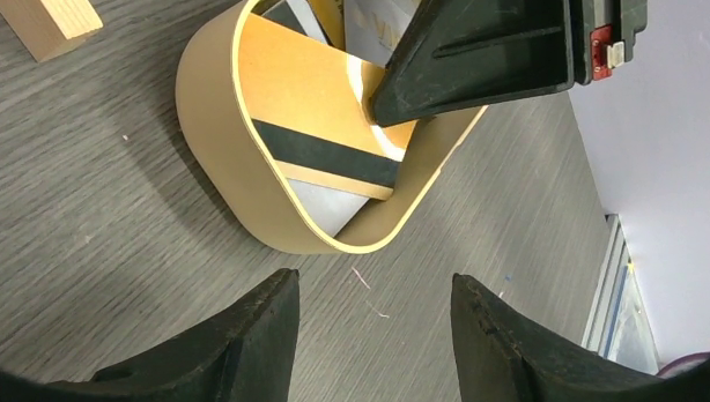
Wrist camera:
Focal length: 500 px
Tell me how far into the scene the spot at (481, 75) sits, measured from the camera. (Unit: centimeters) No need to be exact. 20 cm
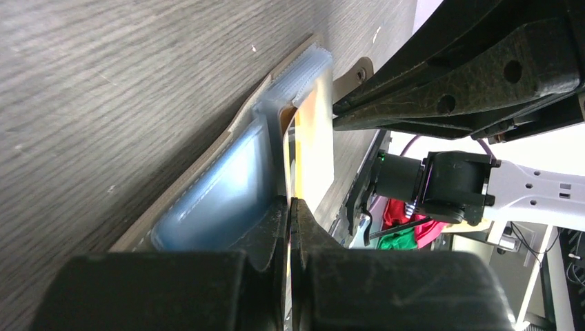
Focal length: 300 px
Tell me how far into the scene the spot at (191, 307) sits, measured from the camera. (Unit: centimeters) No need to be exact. 3 cm
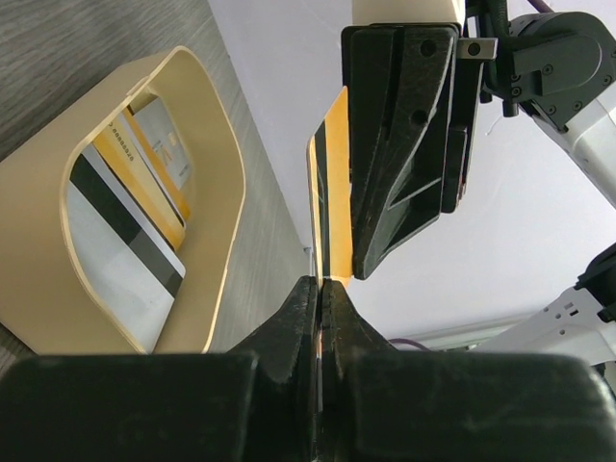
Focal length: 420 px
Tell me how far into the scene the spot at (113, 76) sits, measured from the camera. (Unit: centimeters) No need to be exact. 21 cm
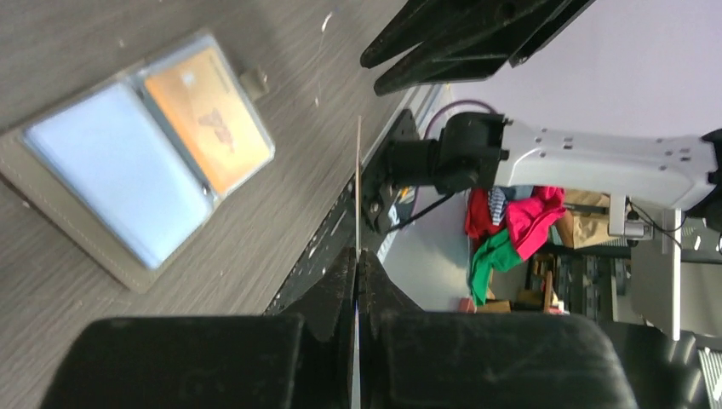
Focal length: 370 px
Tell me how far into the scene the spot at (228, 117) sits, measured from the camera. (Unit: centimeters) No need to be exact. 26 cm
